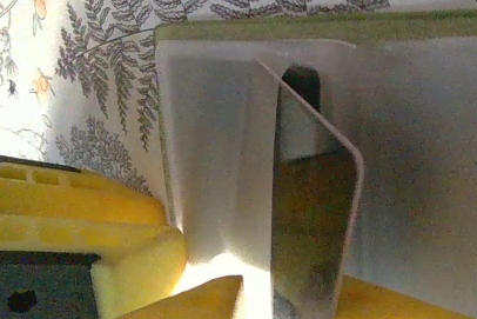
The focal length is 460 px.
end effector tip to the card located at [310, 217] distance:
19 mm.
